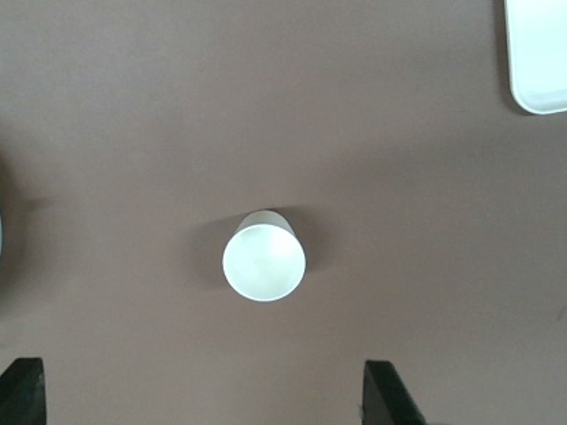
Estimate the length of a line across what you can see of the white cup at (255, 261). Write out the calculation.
True span ~ 7.6 cm
Endpoints: (226, 278), (297, 239)
Apparent span = sqrt((297 - 226)**2 + (278 - 239)**2) = 81 px
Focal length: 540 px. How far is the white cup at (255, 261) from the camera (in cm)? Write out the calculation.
Distance from the camera = focal length * true span / apparent span = 540 * 7.6 / 81 = 50.7 cm
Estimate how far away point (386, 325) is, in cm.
60.7
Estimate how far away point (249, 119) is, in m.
0.561
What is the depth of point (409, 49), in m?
0.538
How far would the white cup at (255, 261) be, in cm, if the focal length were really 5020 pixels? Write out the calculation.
Distance from the camera = focal length * true span / apparent span = 5020 * 7.6 / 81 = 471.0 cm
